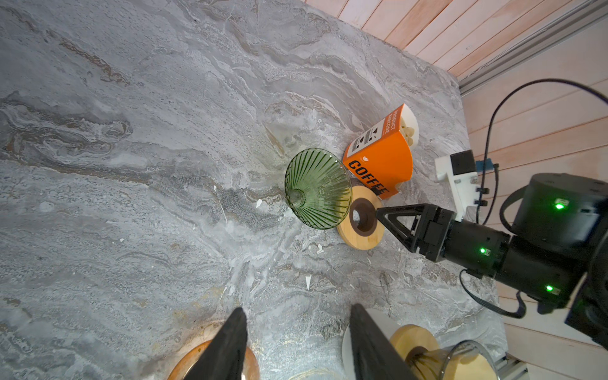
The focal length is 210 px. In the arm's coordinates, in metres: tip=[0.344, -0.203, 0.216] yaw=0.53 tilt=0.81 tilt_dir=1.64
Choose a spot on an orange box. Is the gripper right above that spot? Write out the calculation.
Orange box: at (376, 159)
Going straight down, the gripper lands at: (226, 275)
Error right in the picture ~ 0.209 m
Error up in the picture ~ 0.161 m
Picture right, in the arm's axes = (cos(yaw), sin(yaw)) = (cos(0.53), sin(0.53)) = (0.863, 0.506)
Picture up, in the arm's axes = (-sin(yaw), cos(yaw)) = (-0.506, 0.863)
Move = error right * picture right + error up * picture up = 0.209 * (0.863, 0.506) + 0.161 * (-0.506, 0.863) = (0.099, 0.245) m
Target = tip + move = (0.344, -0.203) + (0.099, 0.245) = (0.443, 0.042) m
Length of the move = sqrt(0.099**2 + 0.245**2) = 0.264 m
Lined up (within 0.02 m)? 0.264 >= 0.02, so no
